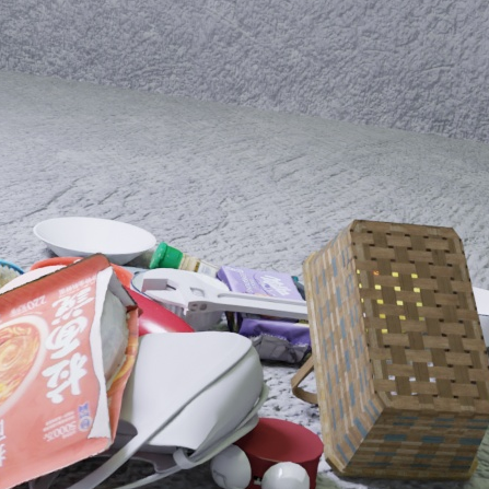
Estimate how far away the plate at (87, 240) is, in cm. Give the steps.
Edges: (32, 229), (155, 247)
True size ≈ 17.6 cm
Size in the image = sqrt((155 - 32)^2 + (247 - 229)^2) = 124 px
Focal length ≈ 1000 px
Distance = focal length * true size / size in the image = 1000 * 17.6 / 124 = 141.9 cm
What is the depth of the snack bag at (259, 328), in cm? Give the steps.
Edges: (266, 270), (266, 361)
True size ≈ 11.0 cm
Size in the image = 361 - 270 = 91 px
Distance = focal length * true size / size in the image = 1000 * 11.0 / 91 = 120.9 cm
